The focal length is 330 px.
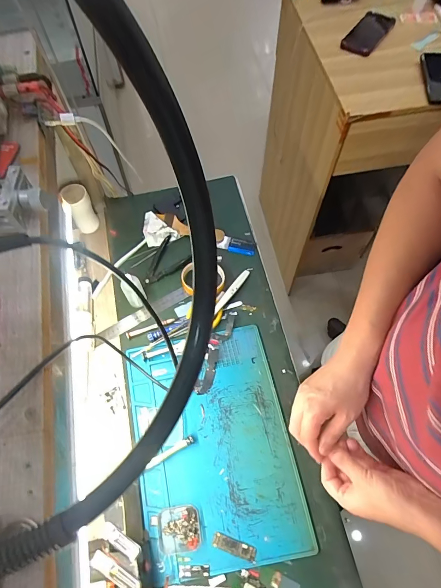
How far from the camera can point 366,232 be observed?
4.721 ft

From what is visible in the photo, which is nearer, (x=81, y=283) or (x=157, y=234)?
(x=81, y=283)

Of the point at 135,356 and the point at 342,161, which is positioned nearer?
the point at 135,356

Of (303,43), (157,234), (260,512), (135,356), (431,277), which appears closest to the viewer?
(431,277)

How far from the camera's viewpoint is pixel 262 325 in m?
0.610

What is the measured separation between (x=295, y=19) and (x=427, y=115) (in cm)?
45.4

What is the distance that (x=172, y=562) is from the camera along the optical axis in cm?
40.1

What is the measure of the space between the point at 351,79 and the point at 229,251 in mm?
577

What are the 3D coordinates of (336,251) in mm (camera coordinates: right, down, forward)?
(494, -146, 1482)

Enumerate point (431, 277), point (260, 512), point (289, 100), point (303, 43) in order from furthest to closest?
point (289, 100) > point (303, 43) > point (260, 512) > point (431, 277)

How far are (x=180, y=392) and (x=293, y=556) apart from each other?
0.403m

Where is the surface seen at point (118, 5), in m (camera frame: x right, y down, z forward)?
(-0.044, -0.116, 0.163)

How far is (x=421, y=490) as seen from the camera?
1.066 ft

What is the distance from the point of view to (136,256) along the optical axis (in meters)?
0.691

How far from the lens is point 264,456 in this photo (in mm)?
484

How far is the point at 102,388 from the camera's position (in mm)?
546

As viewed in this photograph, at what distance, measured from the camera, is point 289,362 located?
1.877 feet

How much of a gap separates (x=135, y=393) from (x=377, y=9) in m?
1.179

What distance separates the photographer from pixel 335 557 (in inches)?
16.27

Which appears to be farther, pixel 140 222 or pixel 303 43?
pixel 303 43

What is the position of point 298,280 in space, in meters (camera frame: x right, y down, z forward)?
(0.355, -0.028, 1.564)

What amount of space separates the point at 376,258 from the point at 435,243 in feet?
0.190

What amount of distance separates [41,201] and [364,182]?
1.481 meters
